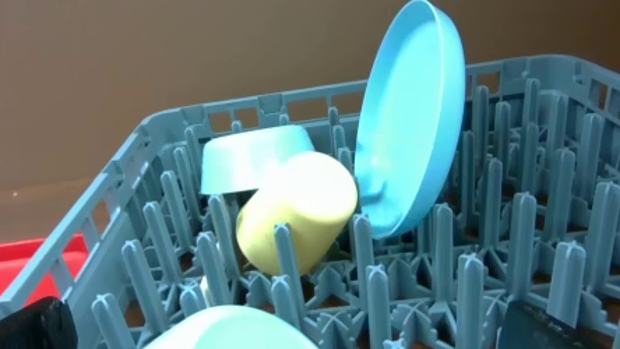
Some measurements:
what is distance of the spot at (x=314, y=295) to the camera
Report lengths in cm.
34.4 cm

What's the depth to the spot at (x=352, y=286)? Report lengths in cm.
34.6 cm

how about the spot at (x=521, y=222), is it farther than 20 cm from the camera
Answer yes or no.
yes

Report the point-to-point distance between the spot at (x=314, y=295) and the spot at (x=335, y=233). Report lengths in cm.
5.9 cm

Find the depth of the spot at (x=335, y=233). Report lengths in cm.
31.5 cm

